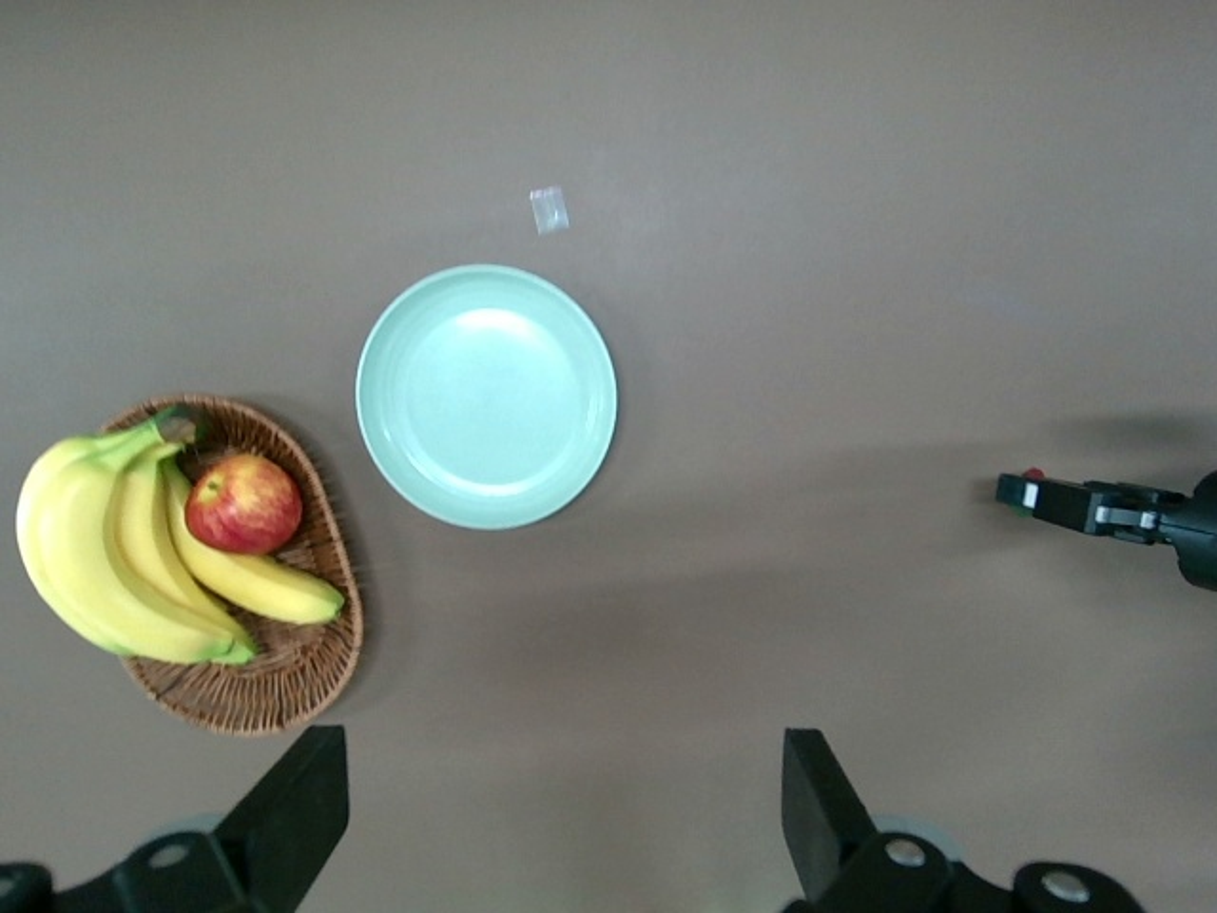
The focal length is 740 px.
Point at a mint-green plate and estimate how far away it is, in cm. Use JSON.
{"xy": [483, 385], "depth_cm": 57.2}
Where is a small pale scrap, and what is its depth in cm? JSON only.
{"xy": [552, 217], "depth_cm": 55.6}
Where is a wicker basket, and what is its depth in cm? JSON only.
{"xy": [301, 666], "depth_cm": 60.6}
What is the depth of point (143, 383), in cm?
58.2
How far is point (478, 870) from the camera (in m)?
0.646
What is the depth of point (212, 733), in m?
0.630
